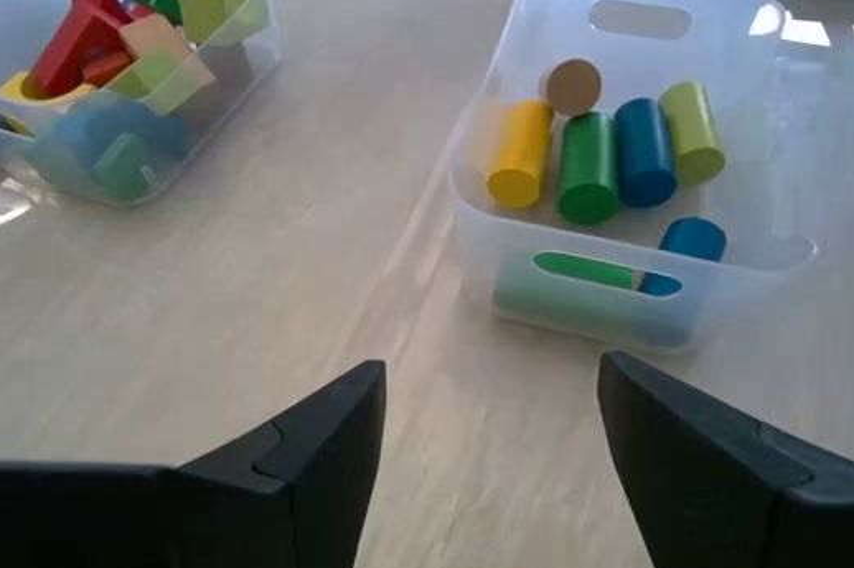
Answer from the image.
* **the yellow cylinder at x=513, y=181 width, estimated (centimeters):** 2.5
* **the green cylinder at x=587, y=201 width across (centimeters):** 2.8
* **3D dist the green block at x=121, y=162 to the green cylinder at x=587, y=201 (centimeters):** 25.8
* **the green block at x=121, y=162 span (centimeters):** 3.8
